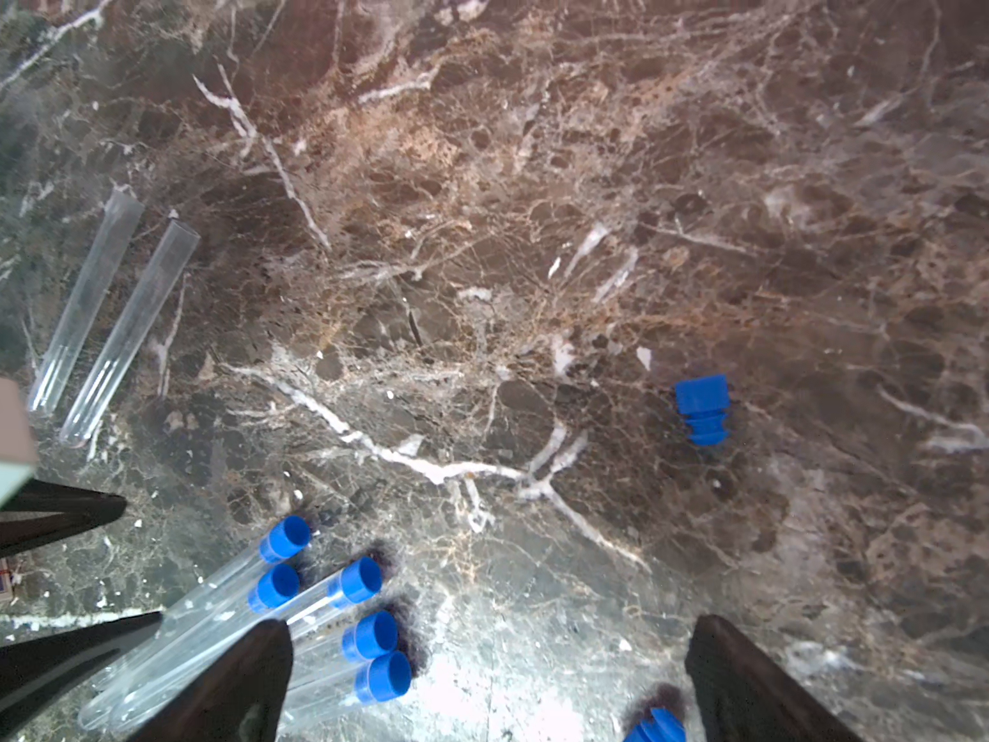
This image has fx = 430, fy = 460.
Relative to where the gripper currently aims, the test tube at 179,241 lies 18.6 centimetres left and 4.9 centimetres up.
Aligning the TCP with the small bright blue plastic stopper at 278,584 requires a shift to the left.
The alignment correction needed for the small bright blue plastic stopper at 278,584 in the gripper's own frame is 9.4 centimetres left and 7.2 centimetres down.
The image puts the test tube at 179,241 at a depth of 26.0 centimetres.
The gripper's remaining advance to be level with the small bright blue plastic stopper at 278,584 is 7.6 centimetres.
